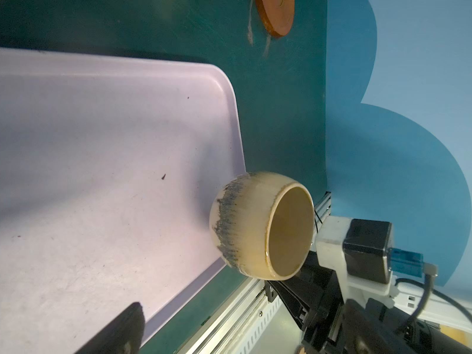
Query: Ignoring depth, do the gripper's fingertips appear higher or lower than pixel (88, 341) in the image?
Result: Higher
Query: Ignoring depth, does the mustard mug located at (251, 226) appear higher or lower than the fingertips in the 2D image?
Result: Higher
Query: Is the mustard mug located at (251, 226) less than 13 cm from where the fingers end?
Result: Yes
